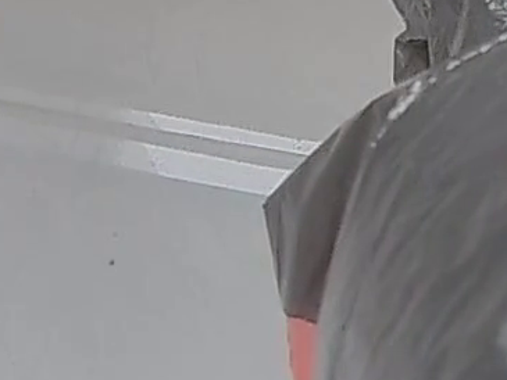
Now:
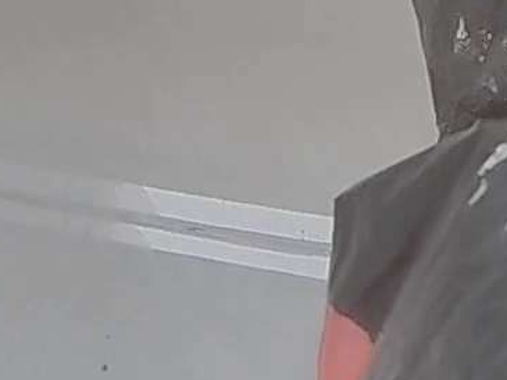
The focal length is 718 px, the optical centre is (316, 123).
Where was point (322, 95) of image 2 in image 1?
[320, 14]
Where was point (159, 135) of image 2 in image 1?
[165, 49]
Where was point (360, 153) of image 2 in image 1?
[355, 69]
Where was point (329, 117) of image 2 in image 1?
[326, 35]
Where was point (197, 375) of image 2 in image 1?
[198, 270]
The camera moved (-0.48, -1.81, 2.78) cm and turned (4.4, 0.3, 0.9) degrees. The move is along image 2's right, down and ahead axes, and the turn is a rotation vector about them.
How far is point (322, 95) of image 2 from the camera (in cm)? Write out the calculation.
Same point in image 1: (320, 14)
Lens distortion: small
With the camera's turn undone = (320, 14) rotated by (-4.4, -0.3, -0.9) degrees = (315, 70)
Disparity in y = 70 − 95 = -25 px
Pixels from centre = 70 − 123 = -53 px
Depth = (focal length × move down − pixels from centre × move ahead) / disparity = (718 × (-1.81) − (-53) × 2.78) / (-25) = (-1299.58 − (-147.34)) / (-25) = -1152.24 / (-25) = 46.1 cm
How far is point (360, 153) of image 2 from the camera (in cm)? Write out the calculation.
Same point in image 1: (355, 69)
Lens distortion: small
With the camera's turn undone = (355, 69) rotated by (-4.4, -0.3, -0.9) degrees = (351, 124)
Disparity in y = 124 − 153 = -29 px
Pixels from centre = 124 − 123 = 1 px
Depth = (focal length × move down − pixels from centre × move ahead) / disparity = (718 × (-1.81) − 1 × 2.78) / (-29) = (-1299.58 − 2.78) / (-29) = -1302.36 / (-29) = 44.9 cm
